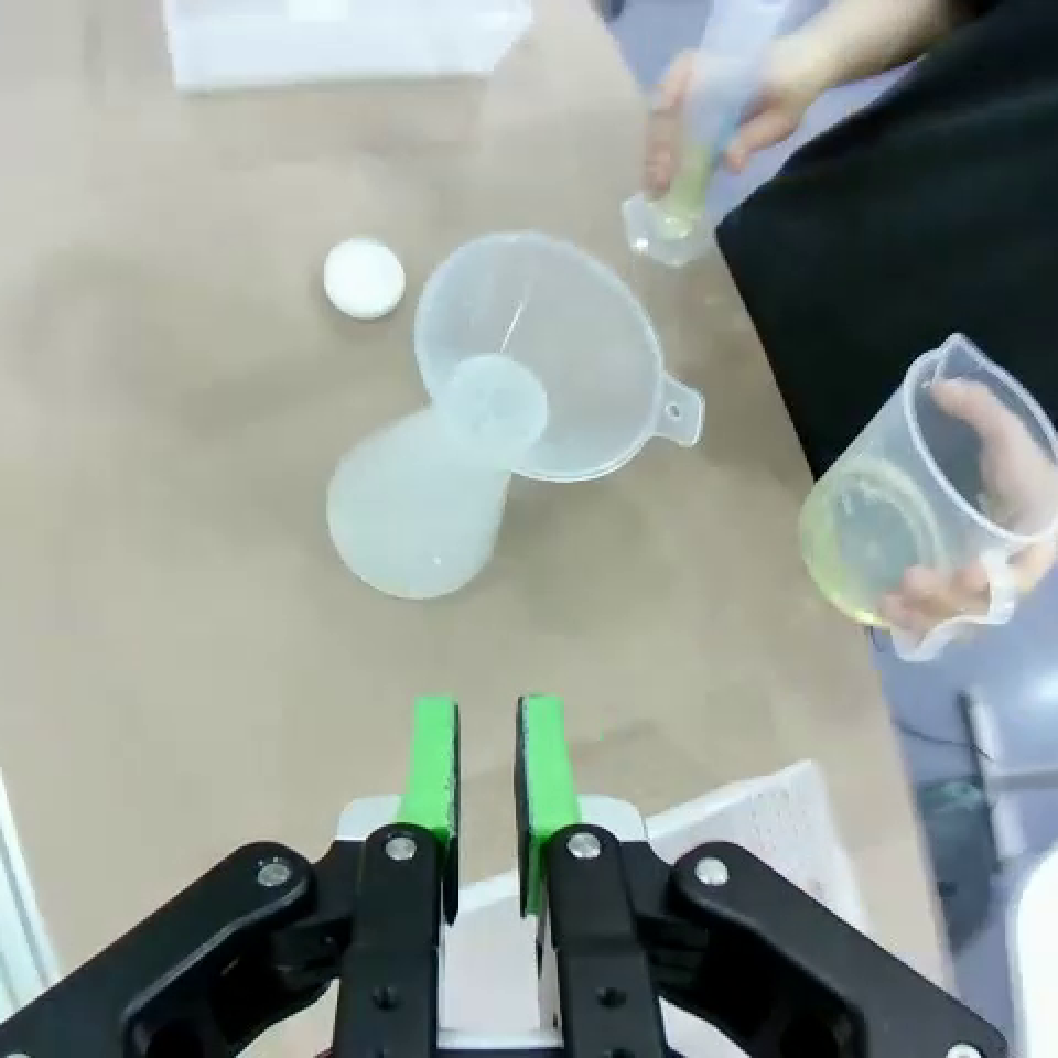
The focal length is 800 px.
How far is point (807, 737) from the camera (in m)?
0.529
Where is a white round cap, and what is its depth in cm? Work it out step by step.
Location: (362, 274)
Edge pixels: (325, 278), (404, 278)
Size in pixels = 404 - 325 = 79 px
Actual size: about 5.4 cm
Distance from the camera = focal length * actual size / size in pixels = 800 * 5.4 / 79 = 54.7 cm
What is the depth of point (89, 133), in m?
0.489
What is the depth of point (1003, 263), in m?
0.418
